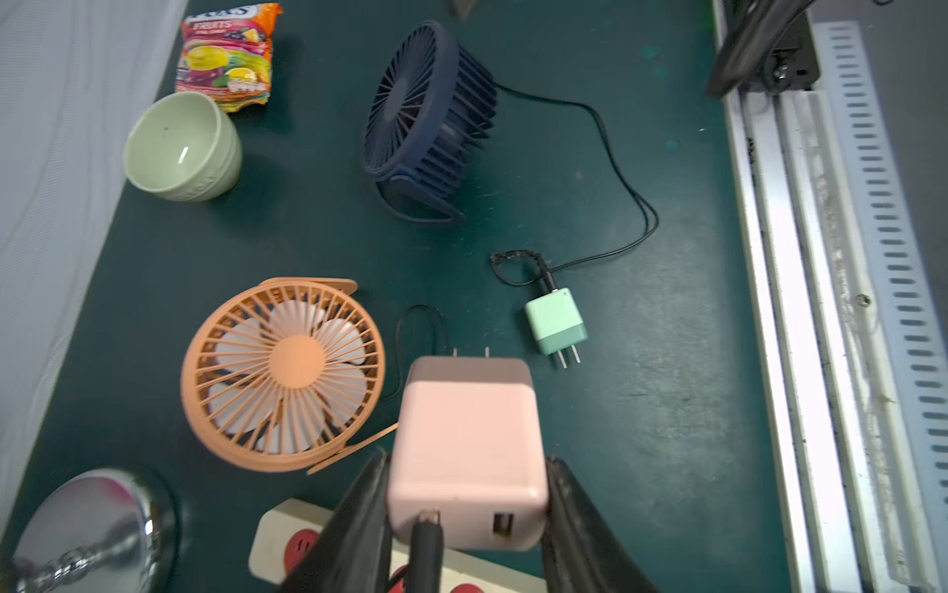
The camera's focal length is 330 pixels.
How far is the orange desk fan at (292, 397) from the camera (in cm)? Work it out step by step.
Actual size ≈ 13.1 cm
Opposite edges: (244, 292), (325, 467)
Size in the image = √((325 - 244)² + (467 - 292)²) = 193 px
Distance from the camera = focal length × actual size / size in the image = 330 × 13.1 / 193 = 22.4 cm
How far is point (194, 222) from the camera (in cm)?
38.7
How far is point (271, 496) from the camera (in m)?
0.307
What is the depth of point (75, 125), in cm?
39.4
